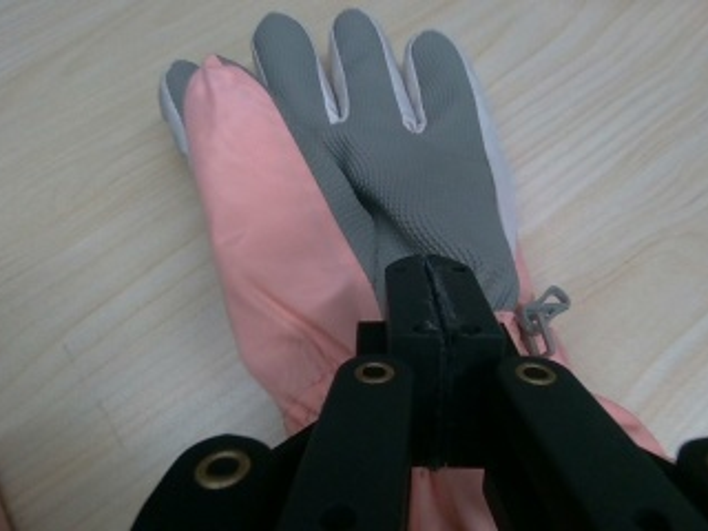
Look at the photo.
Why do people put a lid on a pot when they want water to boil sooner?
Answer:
A lid keeps heat and steam from escaping, so the water warms up faster.
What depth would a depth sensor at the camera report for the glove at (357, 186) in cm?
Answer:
About 14.9 cm
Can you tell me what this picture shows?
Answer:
A black gripper is positioned over a pink and grey glove lying on a pale wood-grain surface.
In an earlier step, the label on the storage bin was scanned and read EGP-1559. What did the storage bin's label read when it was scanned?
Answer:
The storage bin's label read EGP-1559.
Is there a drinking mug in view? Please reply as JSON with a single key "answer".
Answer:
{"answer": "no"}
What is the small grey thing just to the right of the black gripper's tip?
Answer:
It is a small grey clip.
